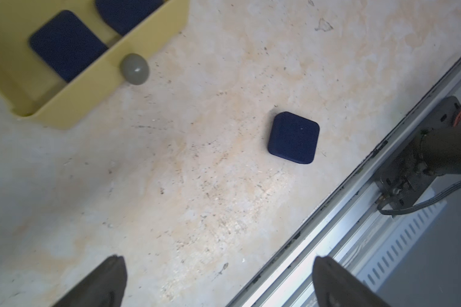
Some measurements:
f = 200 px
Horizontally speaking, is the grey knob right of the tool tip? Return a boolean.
false
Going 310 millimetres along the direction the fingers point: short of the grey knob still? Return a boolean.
false
